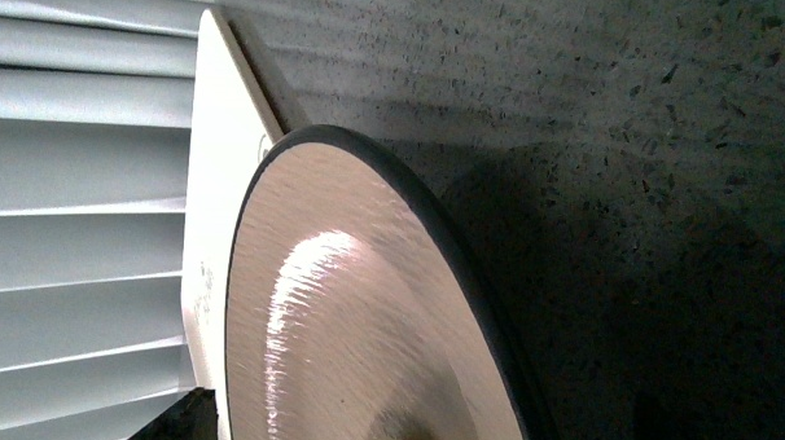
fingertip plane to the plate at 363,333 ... 8.1 centimeters
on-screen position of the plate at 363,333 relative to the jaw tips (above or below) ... Above
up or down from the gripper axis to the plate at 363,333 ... Down
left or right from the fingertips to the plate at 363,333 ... Left
